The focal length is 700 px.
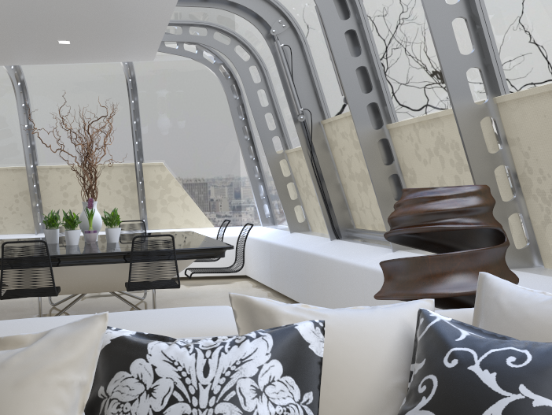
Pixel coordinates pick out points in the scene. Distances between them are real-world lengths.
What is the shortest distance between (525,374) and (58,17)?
5.98 meters

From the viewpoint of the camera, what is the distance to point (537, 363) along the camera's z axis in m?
1.46

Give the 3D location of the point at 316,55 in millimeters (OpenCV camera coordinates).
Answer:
(386, -1447, 6666)

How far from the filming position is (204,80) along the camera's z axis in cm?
989

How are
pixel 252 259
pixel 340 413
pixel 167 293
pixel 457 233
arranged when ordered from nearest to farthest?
pixel 340 413, pixel 457 233, pixel 167 293, pixel 252 259

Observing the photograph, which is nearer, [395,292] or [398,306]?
[398,306]

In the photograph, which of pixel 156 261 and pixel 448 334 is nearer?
pixel 448 334

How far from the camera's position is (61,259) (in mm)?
5955

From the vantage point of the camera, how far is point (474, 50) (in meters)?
4.03

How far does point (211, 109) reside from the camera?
396 inches

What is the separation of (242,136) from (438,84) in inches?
217

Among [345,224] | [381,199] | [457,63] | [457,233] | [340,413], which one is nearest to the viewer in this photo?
[340,413]

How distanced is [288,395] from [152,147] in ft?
29.3

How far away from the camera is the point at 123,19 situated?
259 inches

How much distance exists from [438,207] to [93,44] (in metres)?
5.57

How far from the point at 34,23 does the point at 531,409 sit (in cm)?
631

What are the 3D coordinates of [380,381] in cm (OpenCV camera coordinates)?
(25, 42, 170)

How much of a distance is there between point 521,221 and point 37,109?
7701mm

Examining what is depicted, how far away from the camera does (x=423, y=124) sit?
493 cm

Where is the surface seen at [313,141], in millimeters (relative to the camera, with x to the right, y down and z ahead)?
(371, -655, 6928)

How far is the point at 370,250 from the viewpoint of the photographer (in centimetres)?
598

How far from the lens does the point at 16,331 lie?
2008 millimetres

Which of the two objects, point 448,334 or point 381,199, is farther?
point 381,199
